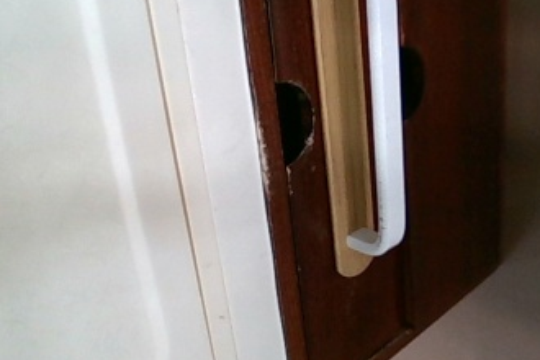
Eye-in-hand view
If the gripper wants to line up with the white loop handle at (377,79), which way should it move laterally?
Right.
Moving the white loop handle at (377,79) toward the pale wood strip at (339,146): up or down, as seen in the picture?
Down.
